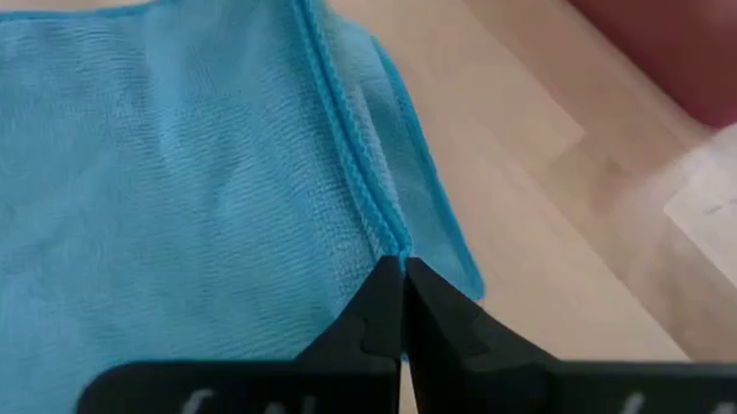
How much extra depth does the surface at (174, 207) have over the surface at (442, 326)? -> roughly 3.0 inches
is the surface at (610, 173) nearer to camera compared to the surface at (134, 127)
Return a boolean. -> false
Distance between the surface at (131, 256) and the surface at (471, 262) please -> roughly 4.6 inches
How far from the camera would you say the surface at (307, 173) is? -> roughly 5.7 inches
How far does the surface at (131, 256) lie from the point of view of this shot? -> roughly 5.3 inches
